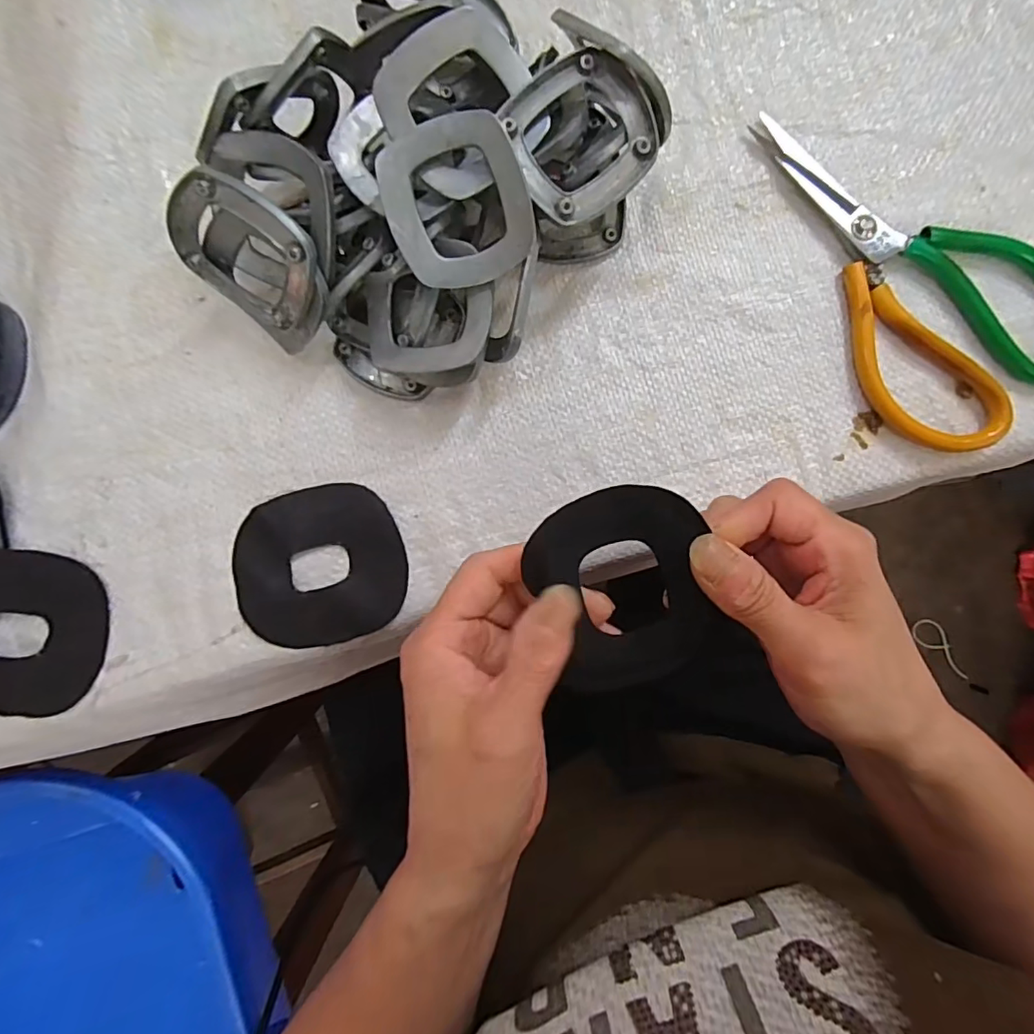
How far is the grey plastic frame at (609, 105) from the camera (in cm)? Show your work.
Endpoints: (525, 181), (645, 93)
Physical span ≈ 6.2 cm
Span in pixels = √((645 − 525)² + (181 − 93)²) = 149 px
Focal length ≈ 540 px
Depth = focal length × physical span ÷ span in pixels = 540 × 6.2 ÷ 149 = 22.5 cm
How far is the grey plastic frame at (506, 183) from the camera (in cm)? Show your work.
Endpoints: (427, 121), (482, 285)
Physical span ≈ 7.0 cm
Span in pixels = √((482 − 427)² + (285 − 121)²) = 173 px
Depth = focal length × physical span ÷ span in pixels = 540 × 7.0 ÷ 173 = 21.8 cm
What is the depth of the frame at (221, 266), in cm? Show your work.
Endpoints: (174, 189), (323, 315)
Physical span ≈ 8.7 cm
Span in pixels = √((323 − 174)² + (315 − 189)²) = 195 px
Depth = focal length × physical span ÷ span in pixels = 540 × 8.7 ÷ 195 = 24.1 cm
